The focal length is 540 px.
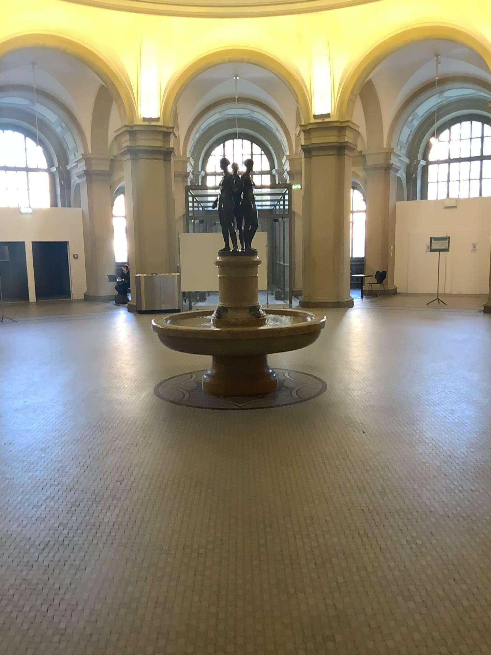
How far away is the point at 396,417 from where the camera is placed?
15.9ft

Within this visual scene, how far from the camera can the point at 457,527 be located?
302cm

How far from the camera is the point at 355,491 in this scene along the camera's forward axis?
347cm

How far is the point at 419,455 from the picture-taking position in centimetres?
401

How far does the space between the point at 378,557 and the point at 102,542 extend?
4.75 feet

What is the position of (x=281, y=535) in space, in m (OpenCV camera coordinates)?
(0.20, 1.17, 2.95)

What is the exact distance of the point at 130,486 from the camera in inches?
142

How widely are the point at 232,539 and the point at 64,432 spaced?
228 cm

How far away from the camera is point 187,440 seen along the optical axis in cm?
446

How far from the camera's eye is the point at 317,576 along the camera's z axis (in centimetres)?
258

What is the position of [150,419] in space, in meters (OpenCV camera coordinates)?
(-0.86, 0.91, 4.98)

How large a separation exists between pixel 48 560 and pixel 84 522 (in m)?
0.39

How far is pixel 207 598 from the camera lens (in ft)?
7.96

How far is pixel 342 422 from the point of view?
4797 millimetres

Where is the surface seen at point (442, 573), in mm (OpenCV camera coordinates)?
(942, 1203, 2586)

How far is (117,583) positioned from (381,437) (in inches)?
99.2
